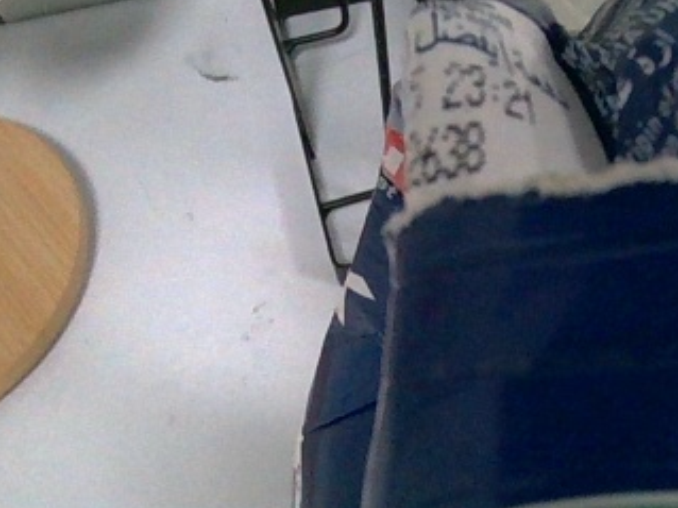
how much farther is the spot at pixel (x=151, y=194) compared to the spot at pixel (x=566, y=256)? 26 cm
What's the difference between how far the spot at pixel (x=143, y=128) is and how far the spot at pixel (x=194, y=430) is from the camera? 7 cm
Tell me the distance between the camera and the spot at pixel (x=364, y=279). 11 cm
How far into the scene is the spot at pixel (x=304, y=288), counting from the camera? 28 cm
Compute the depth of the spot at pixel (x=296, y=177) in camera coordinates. 30 cm
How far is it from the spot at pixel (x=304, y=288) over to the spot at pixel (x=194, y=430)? 6 cm
